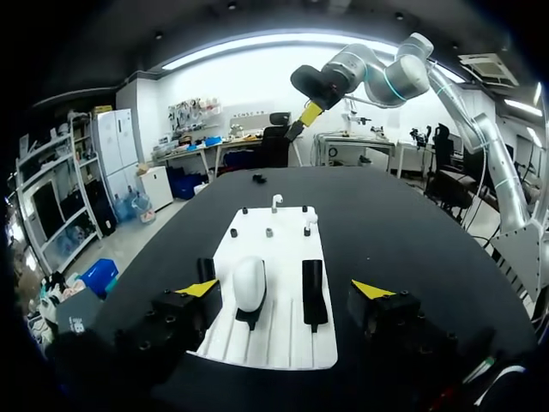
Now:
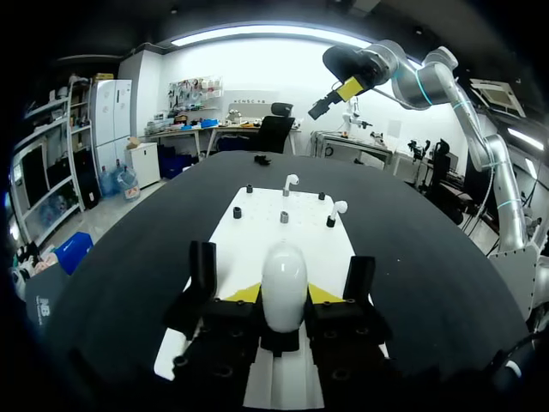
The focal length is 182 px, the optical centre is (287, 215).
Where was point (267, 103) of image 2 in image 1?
[266, 113]
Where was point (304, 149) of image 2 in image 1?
[309, 153]
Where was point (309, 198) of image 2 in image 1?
[294, 212]
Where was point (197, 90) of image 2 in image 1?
[196, 110]
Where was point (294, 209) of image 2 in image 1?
[280, 224]
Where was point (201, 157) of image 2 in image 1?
[210, 175]
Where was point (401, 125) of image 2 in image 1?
[399, 115]
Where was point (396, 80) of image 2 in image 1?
[367, 82]
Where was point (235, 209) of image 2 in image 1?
[232, 230]
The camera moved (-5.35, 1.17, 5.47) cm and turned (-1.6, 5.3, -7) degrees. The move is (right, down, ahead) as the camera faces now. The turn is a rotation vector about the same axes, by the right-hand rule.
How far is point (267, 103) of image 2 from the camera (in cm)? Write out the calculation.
Match in image 1: (266, 113)
Lens distortion: too large to triangulate
Estimated depth ≈ 255.6 cm
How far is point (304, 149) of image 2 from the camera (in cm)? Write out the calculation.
Match in image 1: (309, 153)
Lens distortion: small
Without the rotation = (309, 153) rotated by (1.6, -5.3, 7) degrees = (300, 150)
Parallax in x = 300 − 304 = -4 px, too small to triangulate
Estimated depth ≈ 292.5 cm
